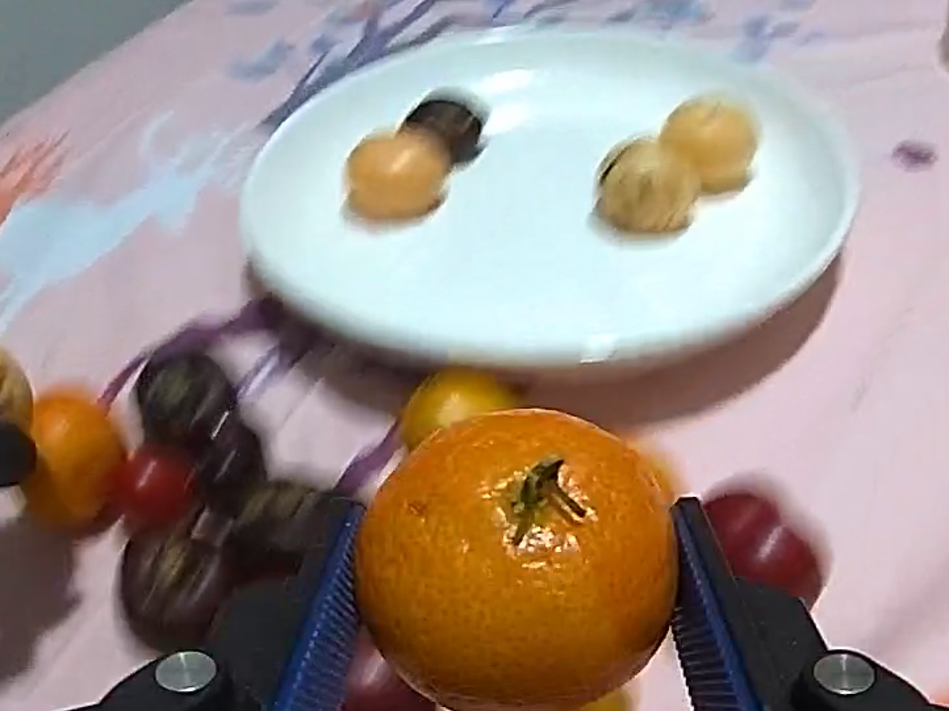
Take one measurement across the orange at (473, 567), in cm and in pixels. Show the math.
Real size ≈ 4.4 cm
Opposite edges: (355, 567), (677, 567)
Size in the image = 677 - 355 = 322 px
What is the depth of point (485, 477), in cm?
10.4
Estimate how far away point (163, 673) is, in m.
0.073
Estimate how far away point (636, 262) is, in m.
0.320
